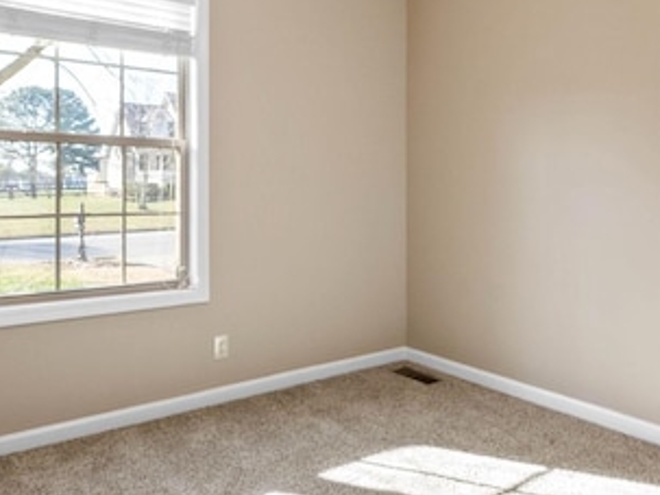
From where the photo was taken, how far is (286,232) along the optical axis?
388cm

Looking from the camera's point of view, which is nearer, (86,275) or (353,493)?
(353,493)

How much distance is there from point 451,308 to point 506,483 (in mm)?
1516

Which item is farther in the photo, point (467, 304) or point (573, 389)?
point (467, 304)

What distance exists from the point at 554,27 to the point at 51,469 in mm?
3188

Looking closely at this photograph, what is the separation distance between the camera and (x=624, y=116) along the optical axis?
301cm

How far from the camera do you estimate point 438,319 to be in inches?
165

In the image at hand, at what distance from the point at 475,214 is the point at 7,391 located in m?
2.58

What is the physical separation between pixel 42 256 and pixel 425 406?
209 cm

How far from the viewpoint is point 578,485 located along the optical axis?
2651mm

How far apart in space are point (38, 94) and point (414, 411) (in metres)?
2.47

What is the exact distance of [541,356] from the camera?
354cm

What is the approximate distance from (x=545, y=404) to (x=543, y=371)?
6.7 inches

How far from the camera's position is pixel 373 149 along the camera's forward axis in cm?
418

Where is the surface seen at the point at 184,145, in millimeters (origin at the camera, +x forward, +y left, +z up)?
(3539, 781, 566)

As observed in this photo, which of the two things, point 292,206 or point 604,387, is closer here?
point 604,387

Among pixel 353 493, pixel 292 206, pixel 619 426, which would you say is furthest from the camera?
pixel 292 206

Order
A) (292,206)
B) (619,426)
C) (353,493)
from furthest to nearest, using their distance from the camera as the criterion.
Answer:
(292,206) > (619,426) > (353,493)

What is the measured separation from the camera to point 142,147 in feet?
11.2

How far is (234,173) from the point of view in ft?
12.0

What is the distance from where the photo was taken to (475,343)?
12.9 ft

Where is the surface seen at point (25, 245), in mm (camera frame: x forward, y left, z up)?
(3146, 1409, 25)

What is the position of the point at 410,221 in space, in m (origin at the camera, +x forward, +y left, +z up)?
(4.36, -0.56, 0.19)
